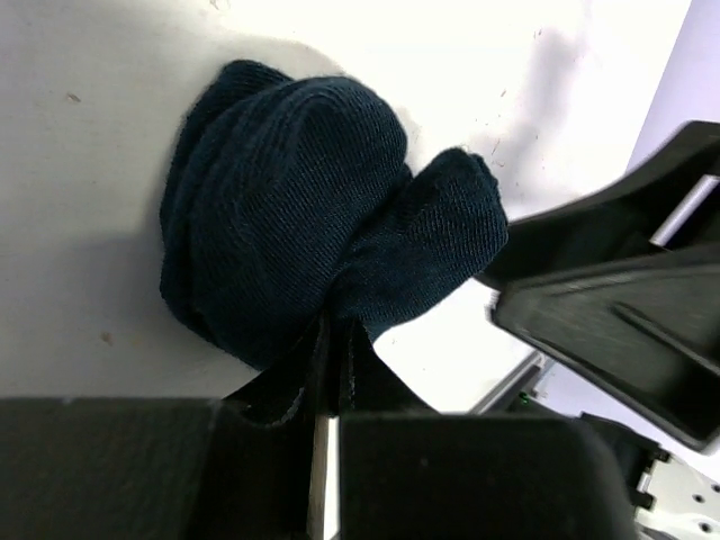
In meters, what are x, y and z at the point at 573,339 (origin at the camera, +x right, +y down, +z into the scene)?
(0.066, 0.021, 0.135)

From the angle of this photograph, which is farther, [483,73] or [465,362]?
[465,362]

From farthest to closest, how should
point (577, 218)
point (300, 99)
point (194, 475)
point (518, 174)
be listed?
point (518, 174), point (577, 218), point (300, 99), point (194, 475)

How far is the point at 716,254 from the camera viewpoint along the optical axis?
12.5cm

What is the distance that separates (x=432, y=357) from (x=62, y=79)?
0.233 metres

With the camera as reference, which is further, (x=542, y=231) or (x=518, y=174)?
(x=518, y=174)

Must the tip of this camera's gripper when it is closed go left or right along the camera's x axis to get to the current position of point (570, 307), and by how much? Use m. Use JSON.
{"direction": "right", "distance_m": 0.069}

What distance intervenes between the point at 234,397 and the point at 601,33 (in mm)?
351

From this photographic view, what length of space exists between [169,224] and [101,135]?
0.022 metres

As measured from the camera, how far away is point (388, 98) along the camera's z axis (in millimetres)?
146

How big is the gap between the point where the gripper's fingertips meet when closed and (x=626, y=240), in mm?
127

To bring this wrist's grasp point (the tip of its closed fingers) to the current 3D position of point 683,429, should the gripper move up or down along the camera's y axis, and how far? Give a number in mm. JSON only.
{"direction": "down", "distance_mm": 31}

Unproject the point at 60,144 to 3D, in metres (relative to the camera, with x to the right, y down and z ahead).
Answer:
(-0.053, -0.023, 0.078)

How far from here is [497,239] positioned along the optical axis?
0.431 ft

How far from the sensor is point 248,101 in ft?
0.318

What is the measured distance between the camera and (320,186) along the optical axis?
111 millimetres

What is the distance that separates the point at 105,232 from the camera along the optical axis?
0.090 m

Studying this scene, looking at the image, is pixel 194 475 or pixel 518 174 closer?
pixel 194 475

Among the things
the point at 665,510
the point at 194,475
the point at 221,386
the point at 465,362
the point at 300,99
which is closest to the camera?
the point at 194,475

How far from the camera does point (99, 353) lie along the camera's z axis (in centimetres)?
9.8

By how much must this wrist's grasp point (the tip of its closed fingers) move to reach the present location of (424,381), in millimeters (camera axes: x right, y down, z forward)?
(47, 50, 125)

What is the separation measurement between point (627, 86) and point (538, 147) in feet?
0.764

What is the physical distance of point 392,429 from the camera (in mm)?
33

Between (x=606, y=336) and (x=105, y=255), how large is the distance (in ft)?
0.457

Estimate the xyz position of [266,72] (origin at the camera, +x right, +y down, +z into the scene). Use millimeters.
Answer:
(-22, -47, 103)

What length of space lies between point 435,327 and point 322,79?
17.8cm

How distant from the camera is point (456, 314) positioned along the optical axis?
0.898 feet
